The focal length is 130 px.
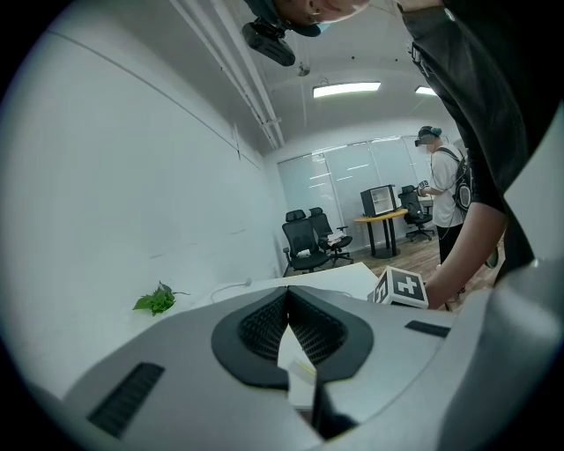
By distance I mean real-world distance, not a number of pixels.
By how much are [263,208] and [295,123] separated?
2.231 metres

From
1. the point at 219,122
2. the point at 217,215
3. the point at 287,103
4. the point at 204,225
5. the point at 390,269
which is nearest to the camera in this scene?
the point at 390,269

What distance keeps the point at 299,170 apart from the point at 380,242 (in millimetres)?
2460

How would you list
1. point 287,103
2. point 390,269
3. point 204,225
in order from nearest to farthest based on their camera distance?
1. point 390,269
2. point 204,225
3. point 287,103

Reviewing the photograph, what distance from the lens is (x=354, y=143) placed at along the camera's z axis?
8.289 ft

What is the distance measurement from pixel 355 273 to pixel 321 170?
8.644 feet

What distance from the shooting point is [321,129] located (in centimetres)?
260.6

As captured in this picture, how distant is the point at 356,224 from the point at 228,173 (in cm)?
268.0

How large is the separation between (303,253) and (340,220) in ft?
4.210

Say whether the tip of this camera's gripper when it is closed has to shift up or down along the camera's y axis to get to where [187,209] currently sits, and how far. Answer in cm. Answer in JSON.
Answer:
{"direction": "up", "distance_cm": 14.7}

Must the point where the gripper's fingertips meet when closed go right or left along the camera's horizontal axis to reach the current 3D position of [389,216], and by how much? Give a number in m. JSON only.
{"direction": "right", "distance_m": 1.597}

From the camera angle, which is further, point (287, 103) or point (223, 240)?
point (287, 103)

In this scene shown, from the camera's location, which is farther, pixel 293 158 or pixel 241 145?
pixel 293 158

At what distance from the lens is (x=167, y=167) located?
606 mm

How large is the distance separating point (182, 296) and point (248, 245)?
911 mm

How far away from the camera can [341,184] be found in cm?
270.8

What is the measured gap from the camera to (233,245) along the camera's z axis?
1.158m

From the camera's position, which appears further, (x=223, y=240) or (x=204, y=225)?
(x=223, y=240)

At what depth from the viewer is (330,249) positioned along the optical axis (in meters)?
2.406

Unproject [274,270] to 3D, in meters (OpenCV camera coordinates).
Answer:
(-0.158, 0.738, 2.012)

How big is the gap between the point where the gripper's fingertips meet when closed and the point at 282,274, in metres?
2.448

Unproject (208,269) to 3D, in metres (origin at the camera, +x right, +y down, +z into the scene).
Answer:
(-0.507, 0.301, 0.789)

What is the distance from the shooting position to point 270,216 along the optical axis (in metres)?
2.442

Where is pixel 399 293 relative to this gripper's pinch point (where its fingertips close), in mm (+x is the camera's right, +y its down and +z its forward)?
(149, 42, 25)

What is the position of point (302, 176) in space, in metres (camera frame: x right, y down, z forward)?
(0.399, -1.049, 2.820)

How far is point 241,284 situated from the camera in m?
0.764

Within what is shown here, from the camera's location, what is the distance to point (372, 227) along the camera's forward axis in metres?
2.609
